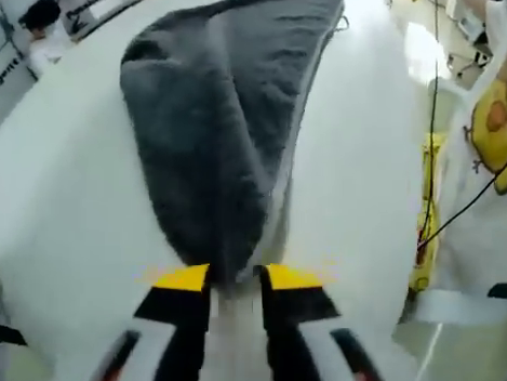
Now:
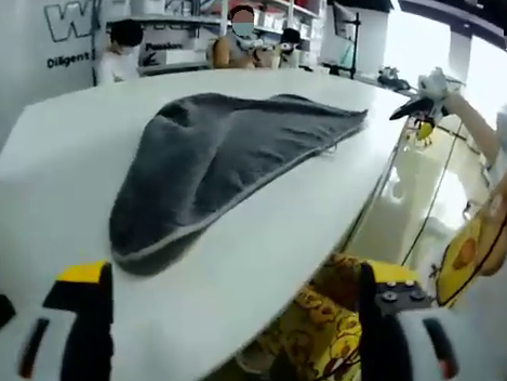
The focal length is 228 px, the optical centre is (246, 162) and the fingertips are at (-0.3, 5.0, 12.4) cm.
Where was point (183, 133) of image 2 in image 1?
[175, 67]
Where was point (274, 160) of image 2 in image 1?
[297, 55]
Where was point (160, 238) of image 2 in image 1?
[260, 232]
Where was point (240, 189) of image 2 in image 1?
[291, 104]
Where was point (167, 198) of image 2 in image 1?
[225, 163]
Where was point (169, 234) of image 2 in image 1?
[266, 218]
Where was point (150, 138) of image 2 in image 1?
[137, 92]
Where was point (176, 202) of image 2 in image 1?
[240, 162]
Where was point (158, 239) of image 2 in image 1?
[258, 235]
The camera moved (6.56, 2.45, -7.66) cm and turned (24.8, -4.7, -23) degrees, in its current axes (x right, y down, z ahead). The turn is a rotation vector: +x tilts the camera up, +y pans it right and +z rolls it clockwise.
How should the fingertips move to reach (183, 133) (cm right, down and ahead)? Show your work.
Same point in image 1: (175, 67)
Lens distortion: noticeable, but triangulation still works here
Without the rotation = (175, 67) rotated by (-24.8, 4.7, 23) degrees = (220, 155)
Shift in x = 220 - 183 = 37 px
Pixels from centre = 220 - 246 = -26 px
Depth = (focal length * move right - pixels from centre * move ahead) / shift = (228 * 6.56 - (-26) * (-7.66)) / 37 = (1495.68 - 199.16) / 37 = 1296.52 / 37 = 35.0 cm
Right of the camera ~ -10.0 cm
Down from the camera ~ -4.5 cm
From the fingertips = (right, down, depth) - fingertips = (-10.0, -4.5, 35.0) - (-0.3, 5.0, 12.4) = (-9.7, -9.5, 22.6) cm
Would closing now pinch that exact spot? no
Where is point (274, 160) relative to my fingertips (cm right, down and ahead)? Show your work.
Same point in image 1: (297, 55)
Lens distortion: too large to triangulate
Depth ~ 34.6 cm
Right of the camera = (x - centre x) * depth / focal length = (274 - 246) * 34.6 / 228 = 4.2 cm
Down from the camera = (y - centre y) * depth / focal length = (160 - 162) * 34.6 / 228 = -0.3 cm
From the fingertips = (right, down, depth) - fingertips = (4.2, -0.3, 34.6) - (-0.3, 5.0, 12.4) = (4.5, -5.3, 22.2) cm
Would closing now pinch that exact spot? no
